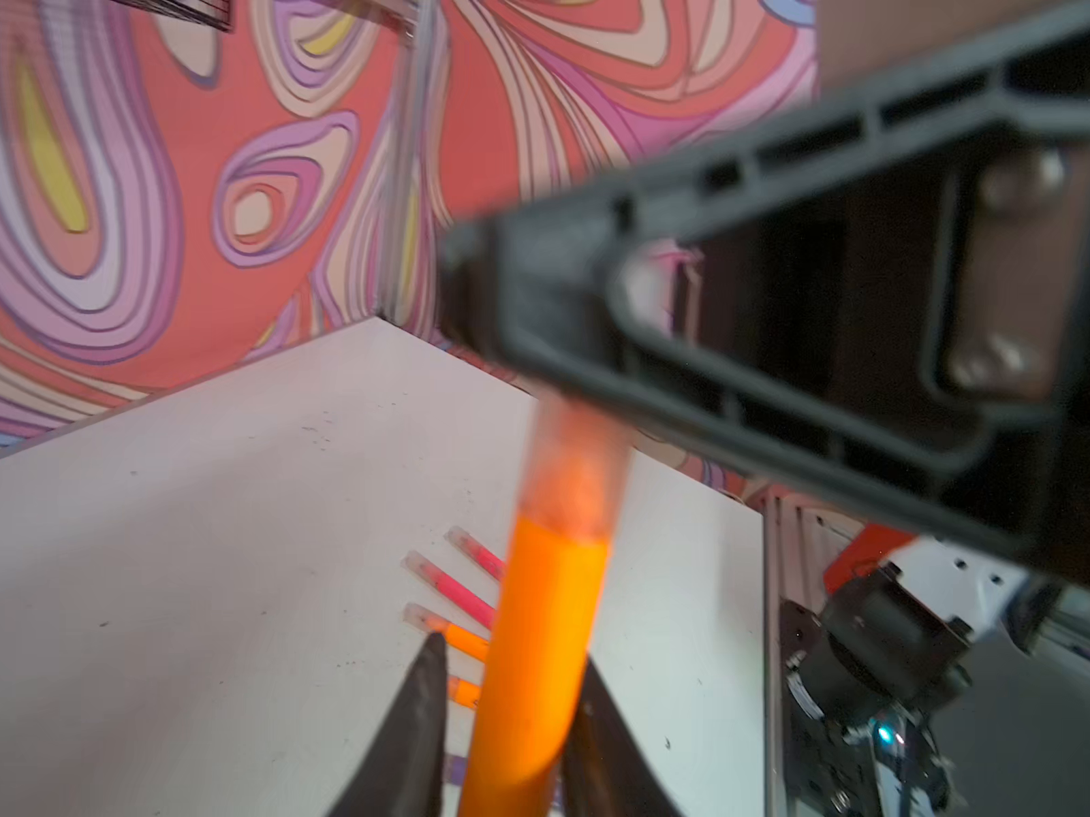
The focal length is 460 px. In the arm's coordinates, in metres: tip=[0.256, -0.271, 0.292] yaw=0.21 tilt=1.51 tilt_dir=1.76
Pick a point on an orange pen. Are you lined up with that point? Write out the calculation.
Orange pen: pixel (506, 792)
Going straight down, the gripper lands: below the image
Error right in the image ≈ -0.001 m
Error up in the image ≈ -0.024 m (as if seen from straight overhead; perspective puts the point's pixel above the landing spot)
Image right, in the arm's axes = (cos(yaw), sin(yaw)) = (cos(0.21), sin(0.21)) = (0.978, 0.208)
Image up, in the arm's axes = (-sin(yaw), cos(yaw)) = (-0.208, 0.978)
Move = error right × image right + error up × image up = -0.001 × (0.978, 0.208) + (-0.024) × (-0.208, 0.978) = (0.004, -0.024) m
Target = tip + move = (0.256, -0.271) + (0.004, -0.024) = (0.260, -0.295) m
Distance to move = √(0.004² + (-0.024)²) = 0.024 m
Lined up (within 0.02 m)? 0.024 ≥ 0.02, so no
